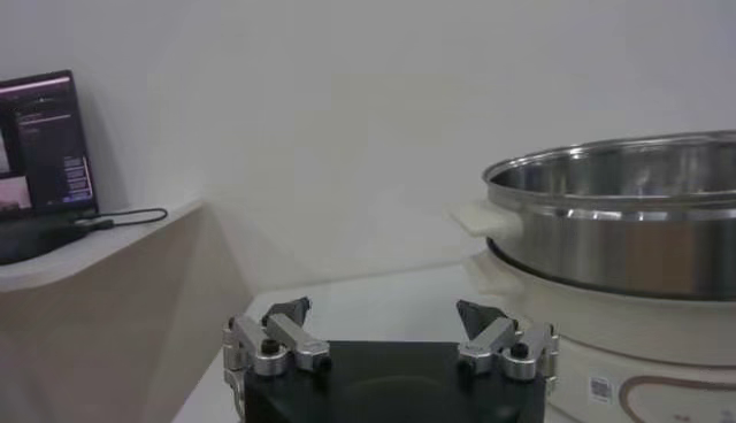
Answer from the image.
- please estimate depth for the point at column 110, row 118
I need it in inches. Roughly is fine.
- Roughly 28 inches.
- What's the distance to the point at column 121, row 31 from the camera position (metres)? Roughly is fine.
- Its depth is about 0.67 metres.
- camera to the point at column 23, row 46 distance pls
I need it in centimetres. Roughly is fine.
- The point at column 23, row 46 sits about 69 centimetres away.
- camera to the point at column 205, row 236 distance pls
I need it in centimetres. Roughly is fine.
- Roughly 74 centimetres.
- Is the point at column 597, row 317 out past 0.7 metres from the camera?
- no
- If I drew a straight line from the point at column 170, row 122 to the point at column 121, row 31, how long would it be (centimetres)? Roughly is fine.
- approx 18 centimetres
